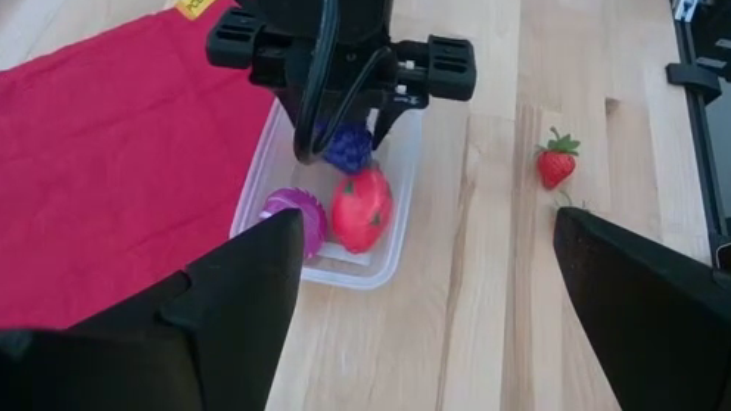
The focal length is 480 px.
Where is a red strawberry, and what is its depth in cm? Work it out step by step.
Pixel: (554, 158)
Endpoints: (542, 184), (569, 137)
Span in the image = sqrt((569 - 542)**2 + (184 - 137)**2) = 54 px
Actual span ~ 5.0 cm
Distance from the camera = focal length * actual span / span in the image = 480 * 5.0 / 54 = 44.4 cm
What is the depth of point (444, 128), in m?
0.459
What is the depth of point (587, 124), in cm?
48.1
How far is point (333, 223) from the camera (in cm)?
36.9
